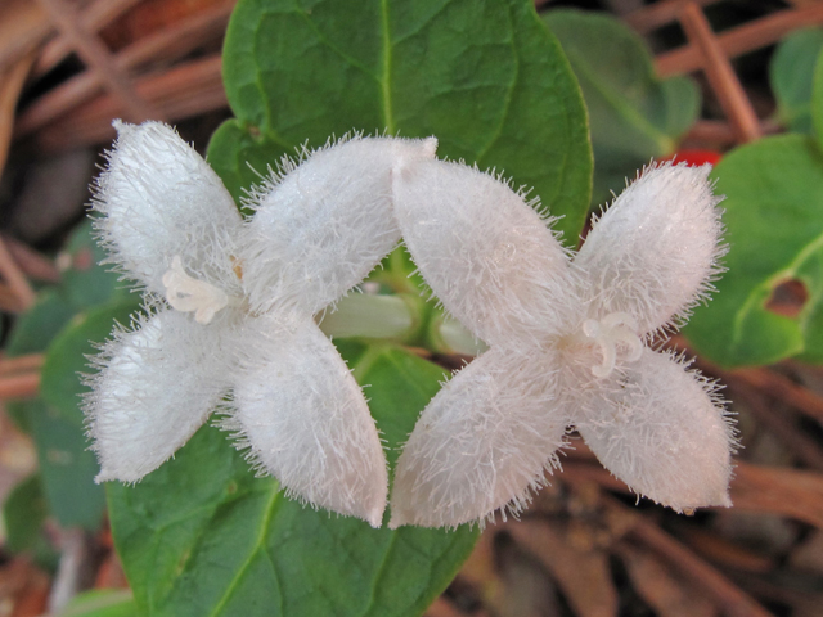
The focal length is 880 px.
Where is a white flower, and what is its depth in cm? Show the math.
Position in the image: (244, 311)
Edges: (167, 126), (260, 469)
Size in the image = √((260 - 167)² + (469 - 126)²) = 355 px
Real size ≈ 1.0 cm
Distance = focal length · real size / size in the image = 880 · 1.0 / 355 = 2.5 cm
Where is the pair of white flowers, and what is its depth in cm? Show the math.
Position in the image: (467, 266)
Edges: (112, 261), (709, 384)
Size in the image = √((709 - 112)² + (384 - 261)²) = 610 px
Real size ≈ 1.7 cm
Distance = focal length · real size / size in the image = 880 · 1.7 / 610 = 2.5 cm
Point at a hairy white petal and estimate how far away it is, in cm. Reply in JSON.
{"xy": [309, 419], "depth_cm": 2.3}
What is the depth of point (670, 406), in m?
0.025
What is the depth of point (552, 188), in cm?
3.1
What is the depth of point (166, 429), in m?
0.025
